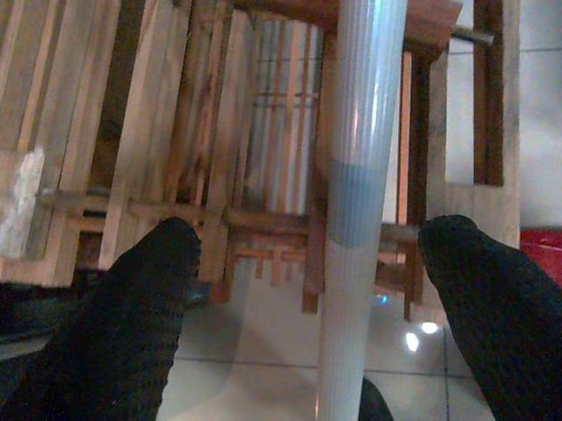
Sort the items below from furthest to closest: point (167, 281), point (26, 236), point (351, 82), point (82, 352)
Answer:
1. point (26, 236)
2. point (351, 82)
3. point (167, 281)
4. point (82, 352)

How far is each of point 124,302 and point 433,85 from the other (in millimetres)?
135

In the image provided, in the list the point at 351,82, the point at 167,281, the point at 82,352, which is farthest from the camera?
the point at 351,82

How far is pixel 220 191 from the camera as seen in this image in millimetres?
155

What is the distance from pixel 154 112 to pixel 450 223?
13.7 centimetres

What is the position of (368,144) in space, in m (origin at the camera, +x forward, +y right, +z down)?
(0.109, 0.026, -0.020)

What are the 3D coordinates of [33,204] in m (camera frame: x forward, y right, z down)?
(0.152, -0.106, -0.002)

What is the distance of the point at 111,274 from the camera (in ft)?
0.23

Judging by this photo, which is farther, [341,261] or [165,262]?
[341,261]

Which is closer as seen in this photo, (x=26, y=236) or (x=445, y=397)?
(x=26, y=236)

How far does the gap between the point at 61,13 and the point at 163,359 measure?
0.18m

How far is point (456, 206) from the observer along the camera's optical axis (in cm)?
13.6

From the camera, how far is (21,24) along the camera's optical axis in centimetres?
16.8

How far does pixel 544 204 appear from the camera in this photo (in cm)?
57.7

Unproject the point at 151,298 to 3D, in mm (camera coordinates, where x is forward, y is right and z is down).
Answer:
(70, -26, 18)

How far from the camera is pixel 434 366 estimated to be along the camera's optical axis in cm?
56.6

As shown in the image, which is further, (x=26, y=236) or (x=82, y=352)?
(x=26, y=236)

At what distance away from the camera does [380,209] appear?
12.1cm

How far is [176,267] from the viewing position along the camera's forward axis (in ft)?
0.28

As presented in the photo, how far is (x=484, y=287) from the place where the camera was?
0.07 m

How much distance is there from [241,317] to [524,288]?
58.6 cm

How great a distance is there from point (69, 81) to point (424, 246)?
17.3 centimetres

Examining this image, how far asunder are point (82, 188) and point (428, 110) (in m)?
0.16
